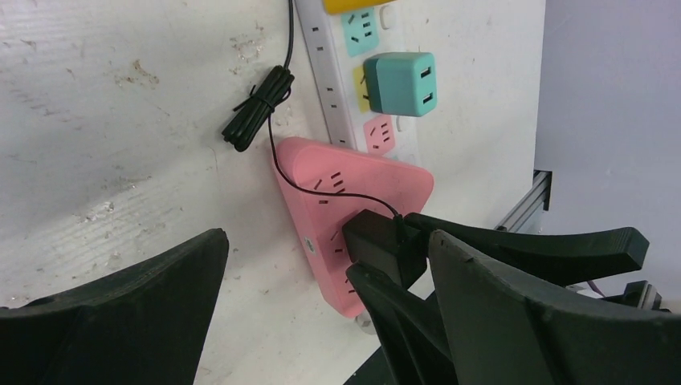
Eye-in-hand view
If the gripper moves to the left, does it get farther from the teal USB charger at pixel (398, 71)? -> Yes
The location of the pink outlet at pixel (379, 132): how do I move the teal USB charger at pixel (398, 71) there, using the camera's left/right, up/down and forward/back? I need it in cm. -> 0.7 cm left, 3.1 cm down, 5.2 cm forward
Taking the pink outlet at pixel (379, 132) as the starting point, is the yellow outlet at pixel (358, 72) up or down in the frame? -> Up
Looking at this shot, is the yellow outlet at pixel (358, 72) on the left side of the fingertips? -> No
